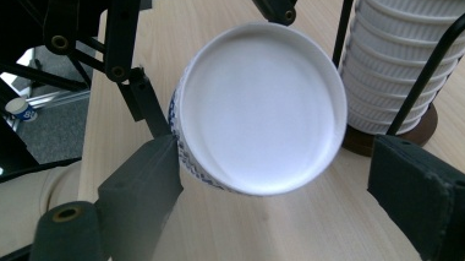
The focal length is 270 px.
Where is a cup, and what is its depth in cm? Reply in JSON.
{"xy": [18, 107], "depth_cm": 119.0}
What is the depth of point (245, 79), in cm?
7.7
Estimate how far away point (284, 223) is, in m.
0.204
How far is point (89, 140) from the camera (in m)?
0.268
